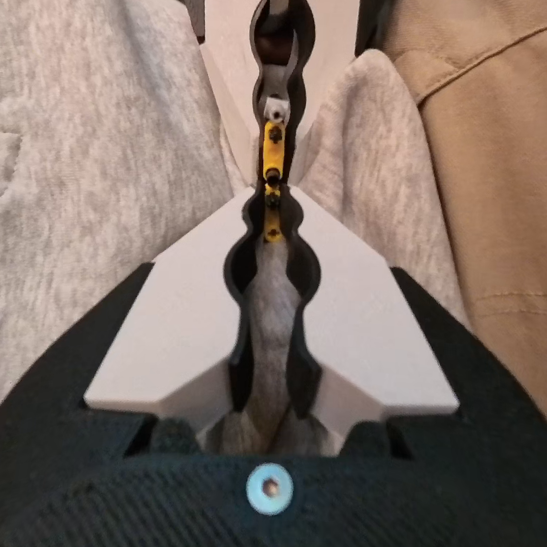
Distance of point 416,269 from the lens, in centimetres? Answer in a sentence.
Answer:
The camera depth at point 416,269 is 13 centimeters.
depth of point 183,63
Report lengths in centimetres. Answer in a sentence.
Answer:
The distance from the camera to point 183,63 is 17 centimeters.
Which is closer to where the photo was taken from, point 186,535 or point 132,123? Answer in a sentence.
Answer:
From the camera's viewpoint, the closer of point 186,535 and point 132,123 is point 186,535.
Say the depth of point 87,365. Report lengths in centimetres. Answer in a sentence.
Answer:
The camera depth at point 87,365 is 7 centimeters.
